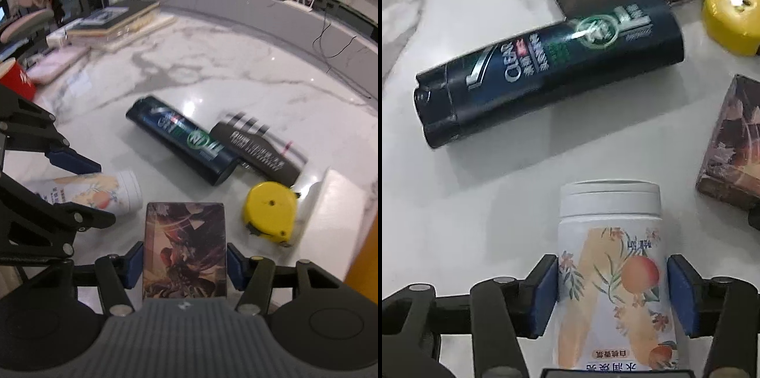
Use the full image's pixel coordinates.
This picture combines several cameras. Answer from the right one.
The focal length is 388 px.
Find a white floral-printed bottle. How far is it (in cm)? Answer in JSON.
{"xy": [610, 277], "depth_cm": 13.5}
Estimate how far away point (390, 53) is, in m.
0.214
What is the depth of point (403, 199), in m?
0.180
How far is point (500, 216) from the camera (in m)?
0.176
